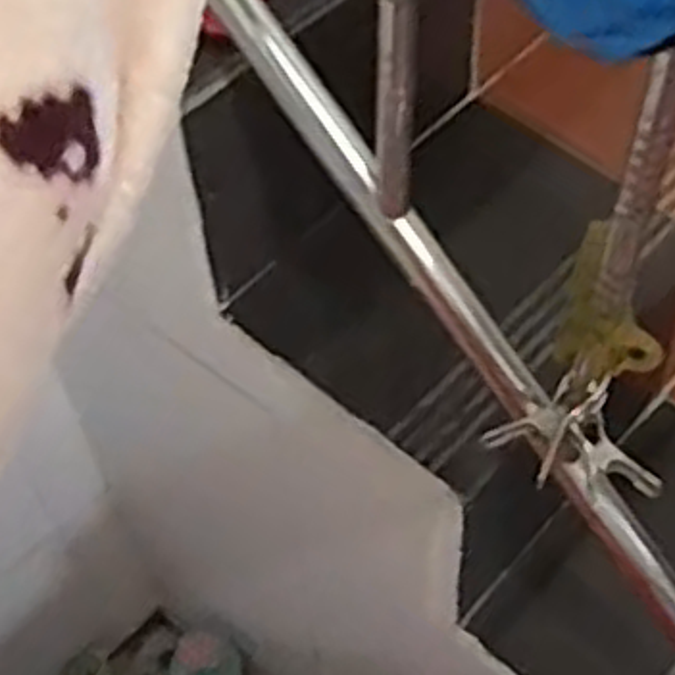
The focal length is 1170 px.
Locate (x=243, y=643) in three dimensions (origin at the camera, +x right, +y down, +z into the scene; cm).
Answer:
(-11.7, 38.2, 143.8)

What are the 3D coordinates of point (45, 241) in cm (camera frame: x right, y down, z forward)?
(-4.8, -1.6, 19.9)

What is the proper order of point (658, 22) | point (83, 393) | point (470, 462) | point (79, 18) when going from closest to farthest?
point (79, 18) → point (658, 22) → point (470, 462) → point (83, 393)

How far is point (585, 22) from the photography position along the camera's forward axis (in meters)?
0.46

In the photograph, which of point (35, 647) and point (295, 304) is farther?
point (35, 647)

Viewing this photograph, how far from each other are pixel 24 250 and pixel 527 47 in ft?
2.70

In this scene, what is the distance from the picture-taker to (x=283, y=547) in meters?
1.39

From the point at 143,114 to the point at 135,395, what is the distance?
1.14 meters

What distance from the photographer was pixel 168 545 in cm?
143.2

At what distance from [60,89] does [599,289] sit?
16.86 inches

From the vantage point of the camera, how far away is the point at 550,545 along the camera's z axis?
115.6 centimetres

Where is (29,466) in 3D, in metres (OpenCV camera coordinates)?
(-0.331, 0.141, 1.277)

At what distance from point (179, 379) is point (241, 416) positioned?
82 mm

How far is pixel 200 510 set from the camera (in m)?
1.40

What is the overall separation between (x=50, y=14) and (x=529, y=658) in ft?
3.47

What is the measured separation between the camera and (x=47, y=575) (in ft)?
4.58

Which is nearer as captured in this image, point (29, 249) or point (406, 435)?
point (29, 249)

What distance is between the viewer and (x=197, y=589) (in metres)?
1.45

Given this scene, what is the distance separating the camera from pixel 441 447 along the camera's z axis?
766 mm

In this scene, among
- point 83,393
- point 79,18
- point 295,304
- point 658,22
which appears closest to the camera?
point 79,18

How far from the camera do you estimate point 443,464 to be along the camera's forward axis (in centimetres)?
76.2

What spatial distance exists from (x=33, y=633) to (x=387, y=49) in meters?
1.05

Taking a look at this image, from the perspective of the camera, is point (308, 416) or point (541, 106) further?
point (308, 416)
